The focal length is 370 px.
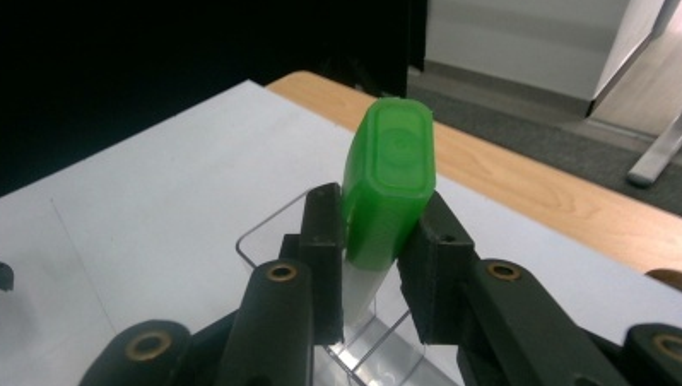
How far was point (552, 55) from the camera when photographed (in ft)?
5.297

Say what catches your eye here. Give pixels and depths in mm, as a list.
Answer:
- bright green rounded plastic cap (388, 181): 79 mm

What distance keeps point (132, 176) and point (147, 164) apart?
0.075 ft

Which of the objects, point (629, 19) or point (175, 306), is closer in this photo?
point (175, 306)

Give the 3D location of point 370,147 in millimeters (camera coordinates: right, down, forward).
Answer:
(6, -10, 83)

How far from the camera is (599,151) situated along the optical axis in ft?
4.938

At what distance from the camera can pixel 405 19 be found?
1.302m

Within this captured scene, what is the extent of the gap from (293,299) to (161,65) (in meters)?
0.857

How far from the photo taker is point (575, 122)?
165.1 cm

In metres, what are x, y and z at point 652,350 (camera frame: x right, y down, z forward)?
(0.046, 0.023, 0.055)

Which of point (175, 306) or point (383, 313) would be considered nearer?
point (383, 313)

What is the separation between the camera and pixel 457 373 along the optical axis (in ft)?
0.765

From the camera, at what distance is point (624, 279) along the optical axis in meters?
0.274

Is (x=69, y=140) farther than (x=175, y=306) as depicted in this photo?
Yes

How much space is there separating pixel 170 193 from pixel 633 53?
233.4 centimetres

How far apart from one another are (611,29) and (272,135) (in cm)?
157.9

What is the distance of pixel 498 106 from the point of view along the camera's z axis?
70.55 inches

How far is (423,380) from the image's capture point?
9.14 inches
